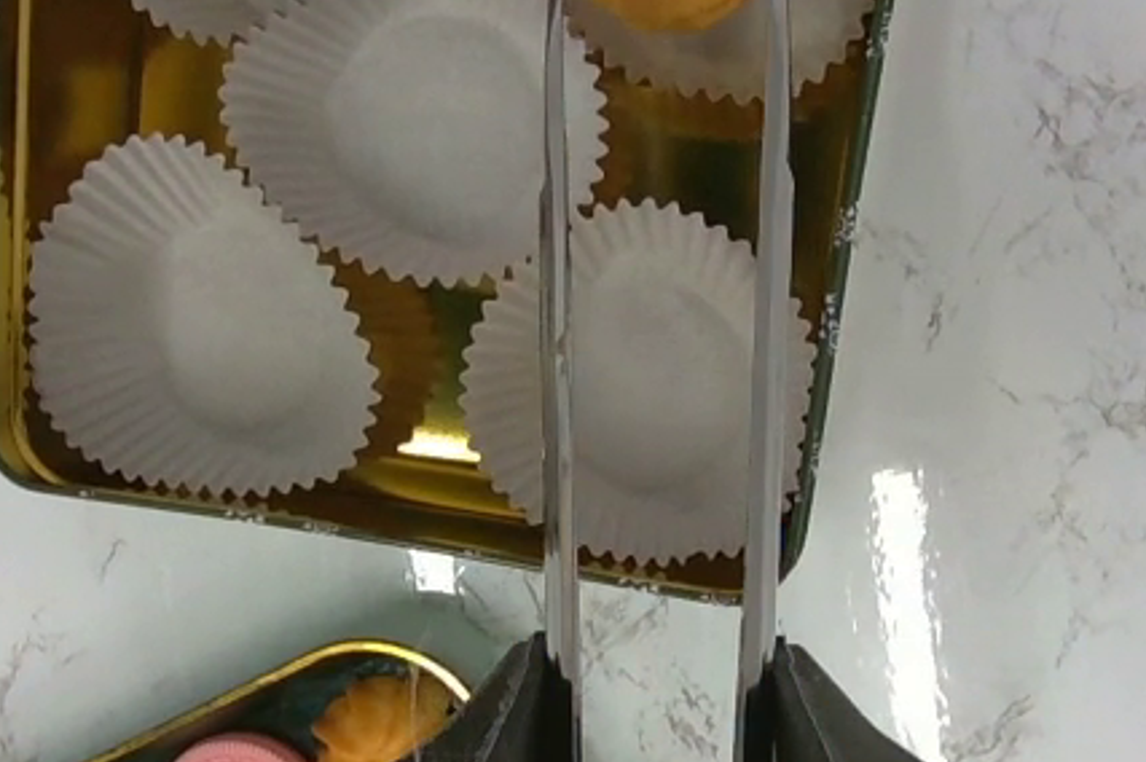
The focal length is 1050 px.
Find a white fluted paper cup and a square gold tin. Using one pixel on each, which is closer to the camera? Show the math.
White fluted paper cup: pixel (199, 360), depth: about 24.5 cm
Square gold tin: pixel (84, 73), depth: about 22.2 cm
Comparison: 22.2 < 24.5
Answer: square gold tin
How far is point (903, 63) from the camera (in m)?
0.236
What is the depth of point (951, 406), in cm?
25.0
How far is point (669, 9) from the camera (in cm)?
19.7
